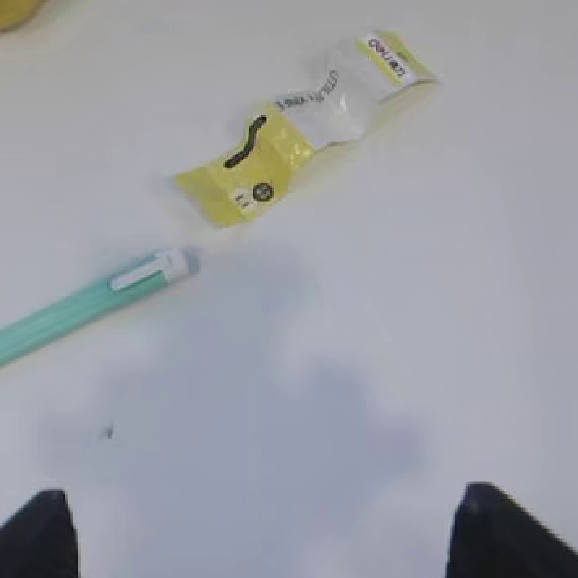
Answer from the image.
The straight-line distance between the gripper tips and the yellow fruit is 37.8 cm.
